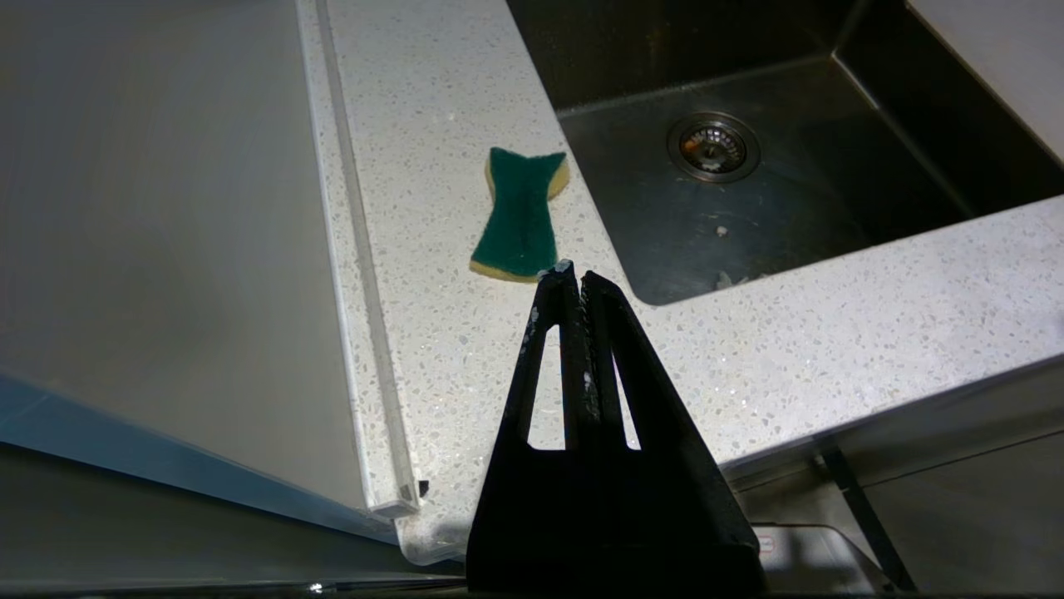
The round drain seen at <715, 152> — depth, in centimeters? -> About 67.0 centimeters.
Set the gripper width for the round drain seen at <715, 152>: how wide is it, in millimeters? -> About 111 millimeters.
